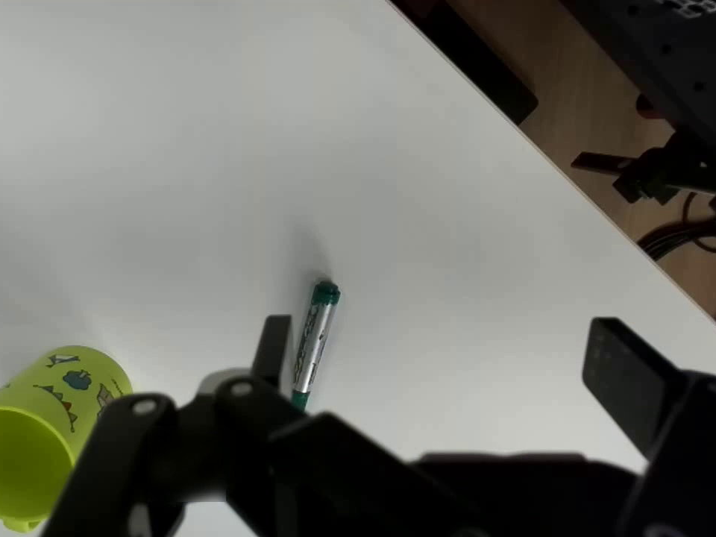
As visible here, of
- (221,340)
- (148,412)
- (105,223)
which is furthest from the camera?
(221,340)

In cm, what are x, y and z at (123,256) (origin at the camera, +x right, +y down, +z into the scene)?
(-17.5, -0.9, 40.3)

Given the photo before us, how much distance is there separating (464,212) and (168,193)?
214mm

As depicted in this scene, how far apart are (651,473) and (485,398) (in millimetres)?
367

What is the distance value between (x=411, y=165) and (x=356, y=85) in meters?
0.067

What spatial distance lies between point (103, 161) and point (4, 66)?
0.089 meters

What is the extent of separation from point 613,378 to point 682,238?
3.961ft

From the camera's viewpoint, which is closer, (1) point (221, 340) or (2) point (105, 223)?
(2) point (105, 223)

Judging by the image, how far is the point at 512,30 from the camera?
1076 millimetres

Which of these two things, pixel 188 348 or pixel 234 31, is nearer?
pixel 234 31

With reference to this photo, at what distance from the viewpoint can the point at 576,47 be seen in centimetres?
109.0

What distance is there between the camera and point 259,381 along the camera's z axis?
119 mm

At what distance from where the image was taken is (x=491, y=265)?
1.339ft

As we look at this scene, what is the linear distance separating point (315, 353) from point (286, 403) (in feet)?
0.981

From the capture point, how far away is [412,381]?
43.4 cm

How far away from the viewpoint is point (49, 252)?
402 millimetres

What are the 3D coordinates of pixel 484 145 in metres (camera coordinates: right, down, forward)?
(0.088, -0.086, 0.385)

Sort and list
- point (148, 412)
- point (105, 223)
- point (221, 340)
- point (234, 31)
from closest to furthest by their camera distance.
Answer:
1. point (148, 412)
2. point (234, 31)
3. point (105, 223)
4. point (221, 340)

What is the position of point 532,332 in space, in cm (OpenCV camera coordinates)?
(13.3, 4.9, 42.3)

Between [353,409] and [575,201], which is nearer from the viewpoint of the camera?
[575,201]

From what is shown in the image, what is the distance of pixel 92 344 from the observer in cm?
42.3

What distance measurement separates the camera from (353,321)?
0.419m

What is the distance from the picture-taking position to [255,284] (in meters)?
0.410
